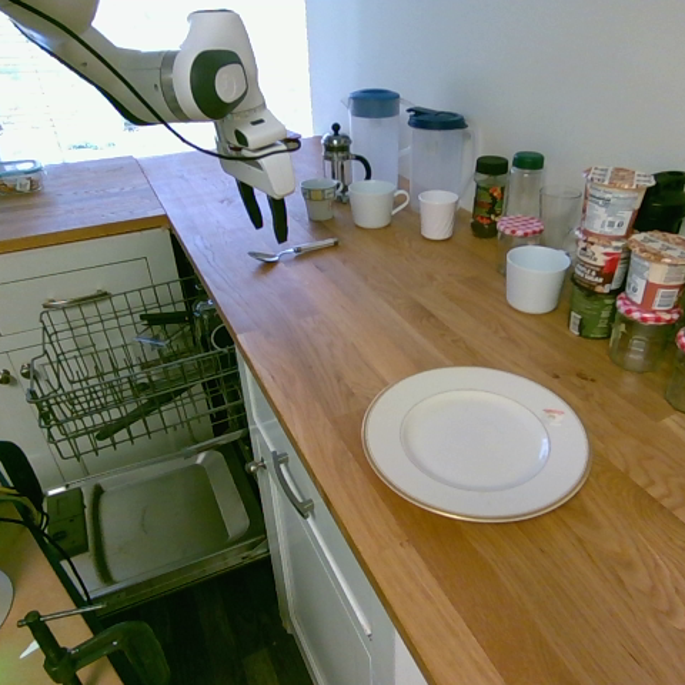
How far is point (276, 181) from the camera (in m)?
0.837
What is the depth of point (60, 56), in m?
0.642
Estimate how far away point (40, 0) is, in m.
0.506
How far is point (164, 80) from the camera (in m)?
0.714
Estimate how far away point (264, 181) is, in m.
0.862
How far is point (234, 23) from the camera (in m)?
0.760
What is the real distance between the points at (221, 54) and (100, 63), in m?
0.150
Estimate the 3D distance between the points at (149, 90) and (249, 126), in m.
0.143
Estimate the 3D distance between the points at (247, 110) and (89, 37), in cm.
21.8
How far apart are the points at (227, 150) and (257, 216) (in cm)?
12.2
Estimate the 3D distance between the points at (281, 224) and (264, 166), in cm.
12.5
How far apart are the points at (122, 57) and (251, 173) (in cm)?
23.2
